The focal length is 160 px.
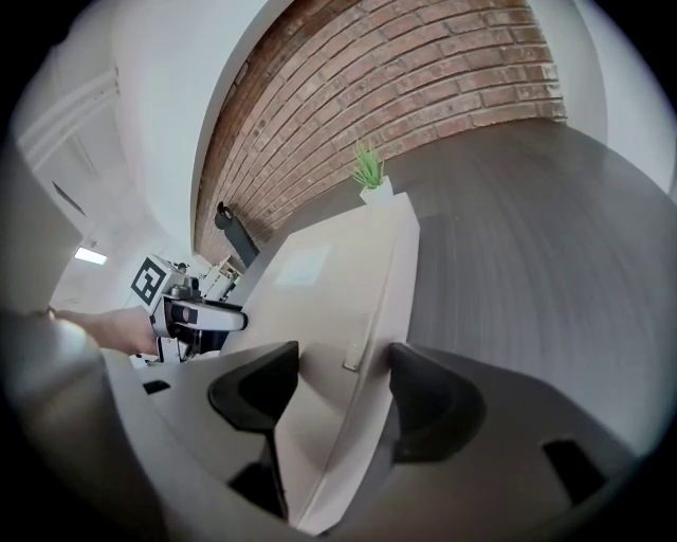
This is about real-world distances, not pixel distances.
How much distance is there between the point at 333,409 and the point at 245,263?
4.807 ft

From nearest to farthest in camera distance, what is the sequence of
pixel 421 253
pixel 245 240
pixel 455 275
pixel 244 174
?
pixel 455 275 → pixel 421 253 → pixel 244 174 → pixel 245 240

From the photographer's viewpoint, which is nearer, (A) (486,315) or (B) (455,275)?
(A) (486,315)

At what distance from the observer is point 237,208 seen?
111.8 cm

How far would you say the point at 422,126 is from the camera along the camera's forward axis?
0.382 meters

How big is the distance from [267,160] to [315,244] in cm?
81.9

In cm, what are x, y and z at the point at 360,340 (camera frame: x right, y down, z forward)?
(1.1, 4.5, 9.2)

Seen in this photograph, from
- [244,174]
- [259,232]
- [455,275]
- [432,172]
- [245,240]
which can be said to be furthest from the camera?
[259,232]

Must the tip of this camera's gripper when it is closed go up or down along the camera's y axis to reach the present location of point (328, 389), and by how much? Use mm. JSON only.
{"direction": "down", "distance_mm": 21}

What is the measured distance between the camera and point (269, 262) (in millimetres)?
527

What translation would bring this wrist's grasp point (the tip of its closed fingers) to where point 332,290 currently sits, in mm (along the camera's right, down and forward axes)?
(0, -35, 15)

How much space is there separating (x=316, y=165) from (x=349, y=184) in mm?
212

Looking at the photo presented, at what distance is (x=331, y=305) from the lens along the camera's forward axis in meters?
0.115

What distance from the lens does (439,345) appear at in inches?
4.38

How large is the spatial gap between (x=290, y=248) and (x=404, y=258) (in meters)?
0.148

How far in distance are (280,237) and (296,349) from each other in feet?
2.045

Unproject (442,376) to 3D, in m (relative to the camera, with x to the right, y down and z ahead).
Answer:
(0.039, 0.043, 0.049)

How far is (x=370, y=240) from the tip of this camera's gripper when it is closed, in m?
0.084

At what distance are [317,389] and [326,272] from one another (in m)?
0.088

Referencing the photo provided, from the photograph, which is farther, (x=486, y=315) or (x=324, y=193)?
(x=324, y=193)

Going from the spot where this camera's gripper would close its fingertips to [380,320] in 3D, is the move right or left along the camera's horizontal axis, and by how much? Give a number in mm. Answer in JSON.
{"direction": "right", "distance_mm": 31}

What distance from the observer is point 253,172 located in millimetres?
778

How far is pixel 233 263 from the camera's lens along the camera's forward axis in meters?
2.234

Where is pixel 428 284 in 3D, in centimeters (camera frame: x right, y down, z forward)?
(9.0, 1.8, 15.3)

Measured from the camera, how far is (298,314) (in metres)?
0.125

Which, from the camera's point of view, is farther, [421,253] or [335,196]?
[335,196]

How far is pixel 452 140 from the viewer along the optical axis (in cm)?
34.0
